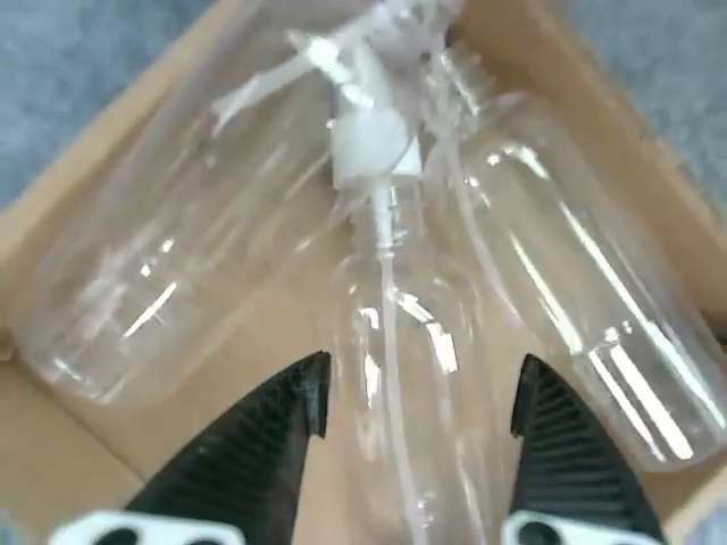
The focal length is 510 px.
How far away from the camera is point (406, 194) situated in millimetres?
147

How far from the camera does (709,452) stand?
0.429 ft

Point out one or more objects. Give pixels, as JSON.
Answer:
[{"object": "box", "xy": [103, 204]}]

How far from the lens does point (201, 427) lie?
0.496ft

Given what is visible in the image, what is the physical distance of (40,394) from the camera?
0.481 feet

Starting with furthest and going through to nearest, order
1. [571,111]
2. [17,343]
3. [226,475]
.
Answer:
[17,343], [571,111], [226,475]

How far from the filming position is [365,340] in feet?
0.50

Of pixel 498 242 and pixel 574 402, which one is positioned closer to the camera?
pixel 574 402

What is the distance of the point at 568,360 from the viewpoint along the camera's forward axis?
0.510 ft

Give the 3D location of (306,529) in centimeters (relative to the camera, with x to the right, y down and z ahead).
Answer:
(-2.2, 7.8, 15.7)

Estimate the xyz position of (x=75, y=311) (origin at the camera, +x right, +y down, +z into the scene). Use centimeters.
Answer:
(-8.5, 1.1, 14.4)

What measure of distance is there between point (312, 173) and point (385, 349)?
56mm

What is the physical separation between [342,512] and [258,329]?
0.06 meters

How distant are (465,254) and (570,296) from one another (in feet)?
0.11

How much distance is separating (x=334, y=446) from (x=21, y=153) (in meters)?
0.12

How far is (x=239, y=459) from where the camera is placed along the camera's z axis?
0.292ft

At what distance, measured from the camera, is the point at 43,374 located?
0.15 metres

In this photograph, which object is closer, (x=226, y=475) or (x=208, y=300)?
(x=226, y=475)
